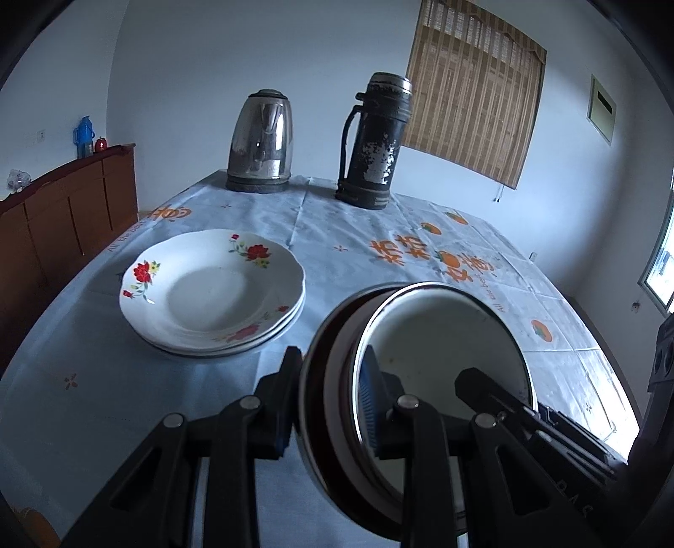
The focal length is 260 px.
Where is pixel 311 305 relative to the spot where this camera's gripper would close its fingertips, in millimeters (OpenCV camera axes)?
(-19, -16, 145)

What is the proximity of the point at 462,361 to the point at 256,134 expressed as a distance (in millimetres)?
566

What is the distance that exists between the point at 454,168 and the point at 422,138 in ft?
1.120

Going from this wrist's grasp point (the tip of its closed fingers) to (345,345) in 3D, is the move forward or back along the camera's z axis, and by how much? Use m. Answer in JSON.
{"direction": "back", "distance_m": 0.039}

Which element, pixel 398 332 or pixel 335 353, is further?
pixel 398 332

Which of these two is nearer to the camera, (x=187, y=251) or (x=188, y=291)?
(x=188, y=291)

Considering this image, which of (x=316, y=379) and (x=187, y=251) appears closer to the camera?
(x=316, y=379)

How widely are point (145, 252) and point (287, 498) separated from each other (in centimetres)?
25.7

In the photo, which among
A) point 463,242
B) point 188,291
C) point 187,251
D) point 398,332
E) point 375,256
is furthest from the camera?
point 463,242

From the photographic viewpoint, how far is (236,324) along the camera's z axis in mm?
210

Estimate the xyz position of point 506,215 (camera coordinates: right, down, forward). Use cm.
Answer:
(156.8, -64.6, 182.7)

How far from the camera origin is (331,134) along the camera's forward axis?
1570 millimetres

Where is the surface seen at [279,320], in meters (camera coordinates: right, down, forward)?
(-0.038, 0.023, 0.188)

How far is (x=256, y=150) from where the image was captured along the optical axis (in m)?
0.500

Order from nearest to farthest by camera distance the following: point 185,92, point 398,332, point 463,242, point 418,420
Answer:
point 418,420
point 398,332
point 463,242
point 185,92

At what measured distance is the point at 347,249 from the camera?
39.3cm

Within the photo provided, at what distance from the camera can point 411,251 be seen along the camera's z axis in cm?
43.6

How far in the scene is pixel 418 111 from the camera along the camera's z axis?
4.772 feet

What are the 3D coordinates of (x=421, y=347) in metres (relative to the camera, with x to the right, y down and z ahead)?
(0.051, 0.033, 0.135)

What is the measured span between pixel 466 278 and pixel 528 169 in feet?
6.986

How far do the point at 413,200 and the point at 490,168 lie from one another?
151.2 cm

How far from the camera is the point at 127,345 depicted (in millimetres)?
179

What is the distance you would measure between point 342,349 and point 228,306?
16.9 centimetres

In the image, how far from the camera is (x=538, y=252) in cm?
199.5

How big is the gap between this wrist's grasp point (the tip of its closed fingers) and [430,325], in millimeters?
57

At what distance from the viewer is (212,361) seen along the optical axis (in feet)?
0.539

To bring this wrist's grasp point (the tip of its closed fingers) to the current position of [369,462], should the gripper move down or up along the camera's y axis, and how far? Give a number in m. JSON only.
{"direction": "down", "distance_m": 0.017}
